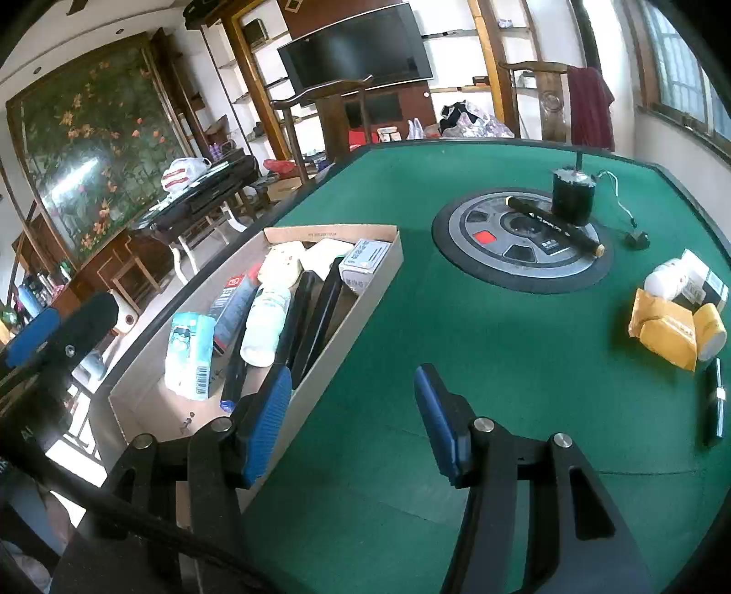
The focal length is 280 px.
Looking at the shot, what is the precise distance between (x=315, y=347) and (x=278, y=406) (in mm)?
115

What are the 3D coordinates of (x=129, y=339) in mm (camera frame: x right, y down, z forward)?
(-1814, 312, 1767)

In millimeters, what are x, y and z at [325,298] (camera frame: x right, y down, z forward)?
(-22, -3, 237)

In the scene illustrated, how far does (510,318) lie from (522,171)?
33.6 cm

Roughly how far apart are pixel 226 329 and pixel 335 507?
0.19 m

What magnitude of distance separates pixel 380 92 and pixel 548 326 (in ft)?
7.50

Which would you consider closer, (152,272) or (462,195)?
(462,195)

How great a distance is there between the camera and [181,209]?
1.29 meters

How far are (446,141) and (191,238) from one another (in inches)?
84.03

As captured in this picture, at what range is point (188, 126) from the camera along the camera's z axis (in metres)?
2.34

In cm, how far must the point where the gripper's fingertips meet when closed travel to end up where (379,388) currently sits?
6.3

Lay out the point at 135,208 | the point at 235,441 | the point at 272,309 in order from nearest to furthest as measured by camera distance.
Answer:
the point at 235,441 < the point at 272,309 < the point at 135,208

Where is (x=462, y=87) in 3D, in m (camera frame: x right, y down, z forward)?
(0.803, -1.545, 1.485)

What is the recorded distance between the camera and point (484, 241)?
0.26 m

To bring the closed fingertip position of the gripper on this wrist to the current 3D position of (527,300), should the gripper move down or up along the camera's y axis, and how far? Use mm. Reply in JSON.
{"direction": "up", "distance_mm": 37}

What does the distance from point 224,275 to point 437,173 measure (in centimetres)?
37.2

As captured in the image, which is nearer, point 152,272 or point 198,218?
point 198,218

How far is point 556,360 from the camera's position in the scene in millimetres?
153

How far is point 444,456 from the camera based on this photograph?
7.2 centimetres

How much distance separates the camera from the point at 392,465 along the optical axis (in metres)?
0.14

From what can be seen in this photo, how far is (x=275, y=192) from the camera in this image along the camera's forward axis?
7.991 ft

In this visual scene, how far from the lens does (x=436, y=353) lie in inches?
7.55

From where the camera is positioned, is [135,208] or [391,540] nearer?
[391,540]

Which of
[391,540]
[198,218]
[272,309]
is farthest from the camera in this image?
[198,218]

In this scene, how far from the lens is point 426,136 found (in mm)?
1658

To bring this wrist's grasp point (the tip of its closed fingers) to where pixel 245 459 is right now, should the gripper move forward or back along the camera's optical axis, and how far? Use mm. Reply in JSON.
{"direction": "back", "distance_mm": 67}

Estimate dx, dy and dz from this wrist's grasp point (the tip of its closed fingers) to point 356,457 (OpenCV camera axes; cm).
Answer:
(0.2, 5.9, 2.4)
